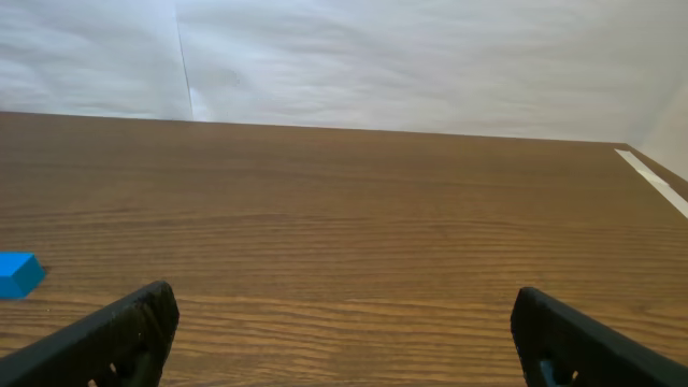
From the fingertips, how far forward (along the gripper axis) is the blue cube? I'd say 14.4 centimeters.
How far should you strafe to line up with the blue cube? Probably 26.4 centimeters to the left.
